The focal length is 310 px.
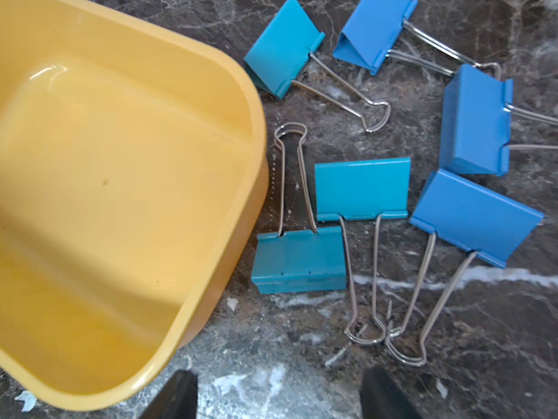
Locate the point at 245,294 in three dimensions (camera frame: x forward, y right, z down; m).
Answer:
(0.188, -0.021, 0.048)

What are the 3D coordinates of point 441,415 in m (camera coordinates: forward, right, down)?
(0.159, 0.083, 0.099)

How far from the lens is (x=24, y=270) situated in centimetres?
20.7

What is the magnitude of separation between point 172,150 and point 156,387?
14.3 centimetres

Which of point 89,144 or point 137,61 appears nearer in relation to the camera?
point 137,61

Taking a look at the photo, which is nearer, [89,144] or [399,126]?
[399,126]

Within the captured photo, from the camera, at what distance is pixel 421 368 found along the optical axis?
165 mm

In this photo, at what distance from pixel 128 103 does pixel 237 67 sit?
0.131 m

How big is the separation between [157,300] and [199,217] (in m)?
0.055

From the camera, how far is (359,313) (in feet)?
0.575

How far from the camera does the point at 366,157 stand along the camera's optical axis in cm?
19.3

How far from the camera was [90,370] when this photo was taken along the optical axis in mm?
147

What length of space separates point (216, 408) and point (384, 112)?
195 millimetres

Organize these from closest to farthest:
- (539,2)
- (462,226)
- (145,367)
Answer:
(145,367) < (462,226) < (539,2)

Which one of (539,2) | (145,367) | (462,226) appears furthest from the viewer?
(539,2)

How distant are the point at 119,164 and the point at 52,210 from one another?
0.059 metres

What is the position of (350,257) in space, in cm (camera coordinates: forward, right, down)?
(18.2, 4.2, 2.7)

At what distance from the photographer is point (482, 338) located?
0.163 meters

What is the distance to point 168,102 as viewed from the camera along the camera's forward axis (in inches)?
8.68

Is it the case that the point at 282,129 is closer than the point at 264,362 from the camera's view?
No

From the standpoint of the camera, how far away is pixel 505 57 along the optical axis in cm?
19.1

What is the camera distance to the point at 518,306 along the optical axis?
0.163m

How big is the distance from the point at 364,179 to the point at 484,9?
0.135 meters
